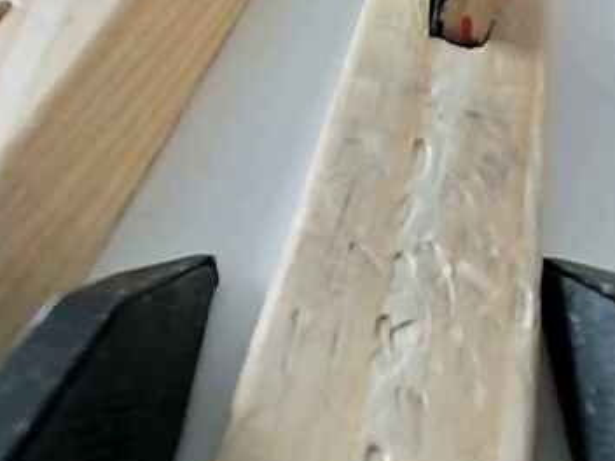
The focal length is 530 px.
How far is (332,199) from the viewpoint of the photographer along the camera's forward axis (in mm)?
84

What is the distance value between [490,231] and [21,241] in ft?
0.241

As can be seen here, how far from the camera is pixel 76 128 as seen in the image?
0.097 meters

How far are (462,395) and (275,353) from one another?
0.026 m

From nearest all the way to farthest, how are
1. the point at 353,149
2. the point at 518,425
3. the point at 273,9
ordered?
the point at 518,425 → the point at 353,149 → the point at 273,9

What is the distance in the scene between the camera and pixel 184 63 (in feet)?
0.416

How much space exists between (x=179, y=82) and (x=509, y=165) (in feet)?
0.257

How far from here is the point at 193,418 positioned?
92 millimetres

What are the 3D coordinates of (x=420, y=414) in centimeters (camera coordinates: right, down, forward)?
(1.5, 2.4, 6.7)

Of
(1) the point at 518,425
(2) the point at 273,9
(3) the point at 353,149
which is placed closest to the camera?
(1) the point at 518,425

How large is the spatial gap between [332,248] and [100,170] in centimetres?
5.2

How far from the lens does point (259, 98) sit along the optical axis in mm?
131

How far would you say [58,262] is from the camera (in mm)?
100

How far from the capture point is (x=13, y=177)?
0.086 metres

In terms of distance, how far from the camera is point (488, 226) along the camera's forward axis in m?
0.079

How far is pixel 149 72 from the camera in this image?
0.377 feet

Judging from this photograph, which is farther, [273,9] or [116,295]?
[273,9]

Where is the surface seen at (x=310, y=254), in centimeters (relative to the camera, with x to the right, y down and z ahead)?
(0.1, 0.4, 8.0)

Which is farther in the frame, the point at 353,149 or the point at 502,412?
the point at 353,149

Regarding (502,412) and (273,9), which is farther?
(273,9)

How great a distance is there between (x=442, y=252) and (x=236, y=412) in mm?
36

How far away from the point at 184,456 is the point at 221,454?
0.081ft

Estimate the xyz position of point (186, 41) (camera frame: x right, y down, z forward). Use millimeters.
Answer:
(-27, -43, 126)
